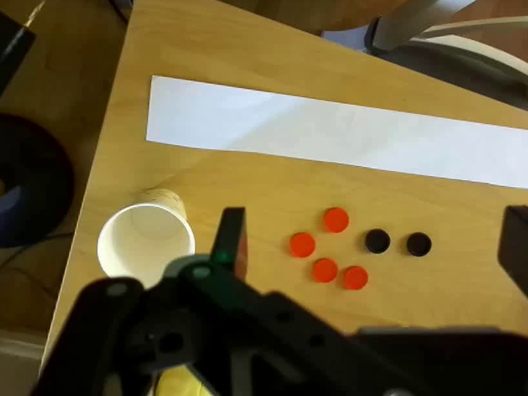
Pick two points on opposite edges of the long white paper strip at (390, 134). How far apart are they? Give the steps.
Physical size ≈ 7.3 cm
Opposite edges: (385, 170), (394, 111)
Size in the image = sqrt((394 - 385)^2 + (170 - 111)^2) = 60 px
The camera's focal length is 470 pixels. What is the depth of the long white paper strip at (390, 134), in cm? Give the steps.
Distance = focal length * physical size / size in the image = 470 * 7.3 / 60 = 57.2 cm
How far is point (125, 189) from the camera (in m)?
0.55
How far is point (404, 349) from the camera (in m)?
0.09
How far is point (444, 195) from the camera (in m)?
0.60
